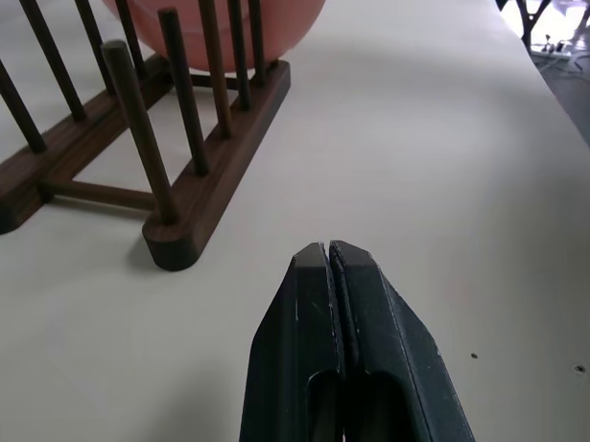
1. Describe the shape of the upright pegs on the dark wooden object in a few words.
Thin, straight cylinders
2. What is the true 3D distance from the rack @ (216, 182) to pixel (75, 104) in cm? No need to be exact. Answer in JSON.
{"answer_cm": 13}
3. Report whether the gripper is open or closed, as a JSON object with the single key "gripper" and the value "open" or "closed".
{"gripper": "closed"}
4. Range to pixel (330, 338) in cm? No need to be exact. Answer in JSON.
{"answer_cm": 6}
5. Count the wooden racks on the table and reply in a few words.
One rack
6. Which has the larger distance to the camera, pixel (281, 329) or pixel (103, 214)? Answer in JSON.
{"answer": "pixel (103, 214)"}
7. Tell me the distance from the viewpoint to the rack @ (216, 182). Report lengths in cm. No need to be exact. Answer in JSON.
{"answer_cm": 21}
